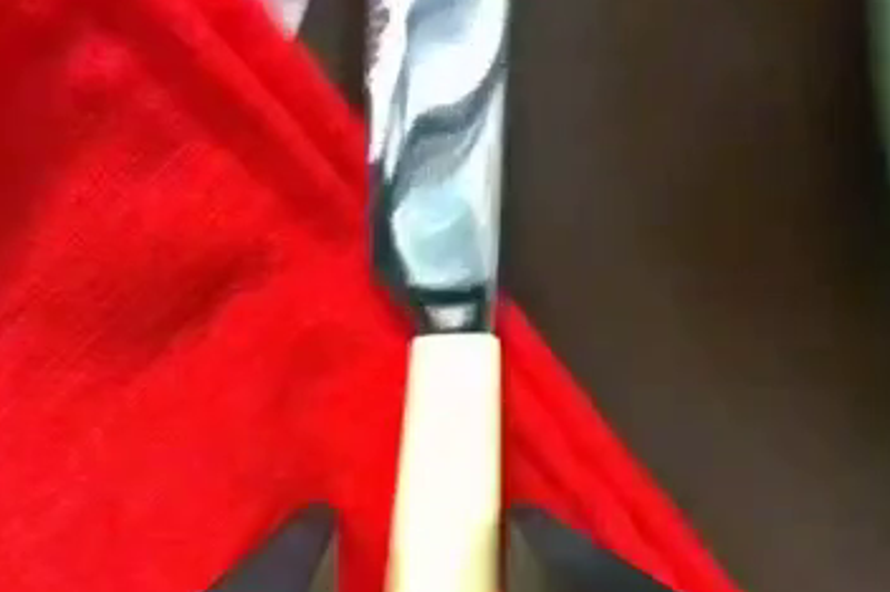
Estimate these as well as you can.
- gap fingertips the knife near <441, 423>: 19 mm
